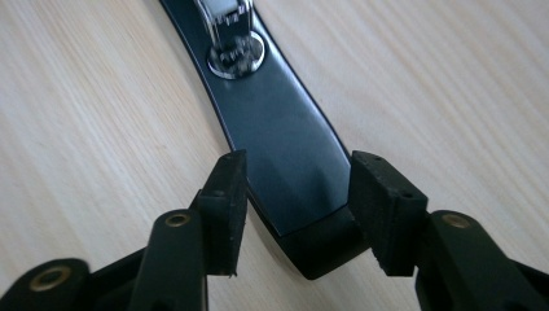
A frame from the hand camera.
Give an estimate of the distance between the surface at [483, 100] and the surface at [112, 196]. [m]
Around 0.196 metres.
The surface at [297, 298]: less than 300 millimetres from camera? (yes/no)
Yes.
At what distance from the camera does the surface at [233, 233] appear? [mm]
Around 76 millimetres.
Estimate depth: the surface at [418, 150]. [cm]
Around 14.3 centimetres.
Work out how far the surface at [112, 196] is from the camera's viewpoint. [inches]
Around 5.2 inches.
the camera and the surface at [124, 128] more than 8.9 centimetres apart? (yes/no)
Yes.
